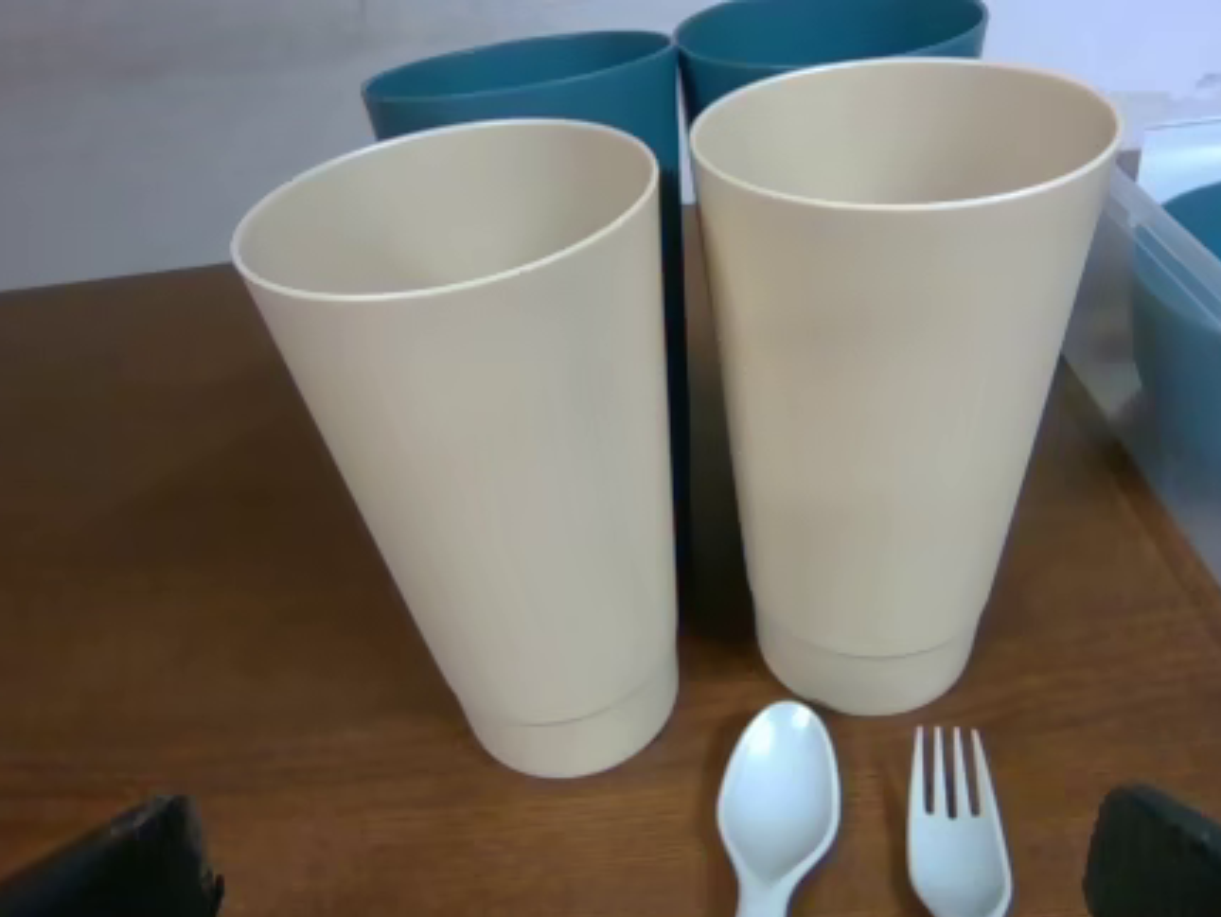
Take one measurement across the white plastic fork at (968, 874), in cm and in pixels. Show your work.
Physical size ≈ 2.4 cm
Opposite edges: (912, 874), (1009, 874)
Size in pixels = 1009 − 912 = 97 px
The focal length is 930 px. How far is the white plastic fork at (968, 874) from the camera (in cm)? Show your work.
Depth = focal length × physical size ÷ size in pixels = 930 × 2.4 ÷ 97 = 23.0 cm
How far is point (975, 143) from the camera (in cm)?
23.0
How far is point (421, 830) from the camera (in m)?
0.270
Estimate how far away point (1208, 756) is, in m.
0.261
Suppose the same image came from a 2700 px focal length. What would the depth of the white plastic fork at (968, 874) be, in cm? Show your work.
Depth = focal length × physical size ÷ size in pixels = 2700 × 2.4 ÷ 97 = 66.8 cm
